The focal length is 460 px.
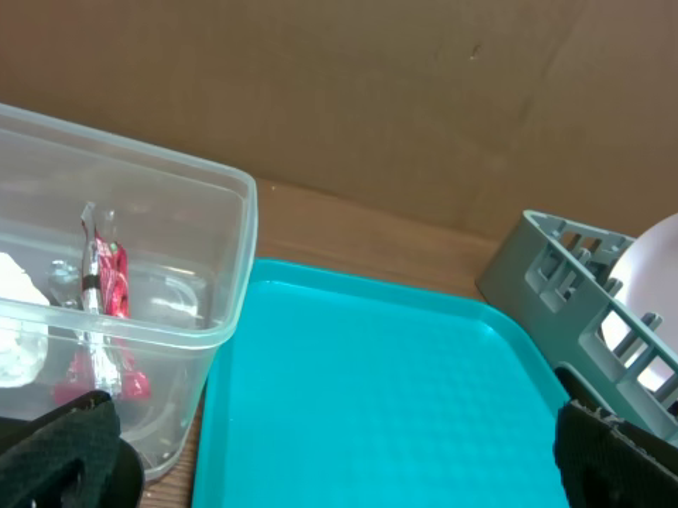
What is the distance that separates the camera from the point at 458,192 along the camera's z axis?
64.5cm

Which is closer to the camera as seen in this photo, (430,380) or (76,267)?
(76,267)

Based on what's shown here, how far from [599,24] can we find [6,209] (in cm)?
63.8

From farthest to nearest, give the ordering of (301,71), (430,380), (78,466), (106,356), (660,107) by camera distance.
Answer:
(660,107) > (301,71) > (430,380) > (106,356) > (78,466)

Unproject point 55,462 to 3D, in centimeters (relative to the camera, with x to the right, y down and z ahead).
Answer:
(-4.7, 3.4, 7.5)

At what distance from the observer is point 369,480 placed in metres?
0.276

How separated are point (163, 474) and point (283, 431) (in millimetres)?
74

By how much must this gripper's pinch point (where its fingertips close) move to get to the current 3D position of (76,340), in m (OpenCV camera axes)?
(-0.105, 0.001, 0.089)

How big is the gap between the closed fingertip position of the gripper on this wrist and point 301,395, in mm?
230

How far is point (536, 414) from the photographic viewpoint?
0.377 metres

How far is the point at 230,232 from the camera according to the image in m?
0.333

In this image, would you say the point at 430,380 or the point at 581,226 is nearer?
the point at 430,380

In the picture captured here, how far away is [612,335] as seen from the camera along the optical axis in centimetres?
38.4

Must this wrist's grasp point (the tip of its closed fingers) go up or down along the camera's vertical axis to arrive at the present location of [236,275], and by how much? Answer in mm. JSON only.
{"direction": "up", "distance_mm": 23}

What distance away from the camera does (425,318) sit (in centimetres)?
44.4

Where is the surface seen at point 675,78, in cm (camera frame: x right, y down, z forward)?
(43.5, -22.7, 58.8)

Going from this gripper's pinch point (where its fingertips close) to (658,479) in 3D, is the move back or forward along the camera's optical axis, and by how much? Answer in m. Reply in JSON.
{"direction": "back", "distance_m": 0.029}

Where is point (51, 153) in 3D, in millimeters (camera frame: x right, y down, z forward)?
(-194, -68, 307)

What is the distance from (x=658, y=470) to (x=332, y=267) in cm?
41.0

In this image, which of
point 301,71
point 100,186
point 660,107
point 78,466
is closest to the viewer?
point 78,466

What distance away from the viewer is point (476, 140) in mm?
605

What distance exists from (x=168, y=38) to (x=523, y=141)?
0.458 m

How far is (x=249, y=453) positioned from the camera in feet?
0.869

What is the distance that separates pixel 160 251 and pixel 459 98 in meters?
0.410

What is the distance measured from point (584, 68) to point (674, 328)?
33.4 cm

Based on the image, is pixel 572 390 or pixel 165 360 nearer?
pixel 165 360

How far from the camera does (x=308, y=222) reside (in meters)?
0.540
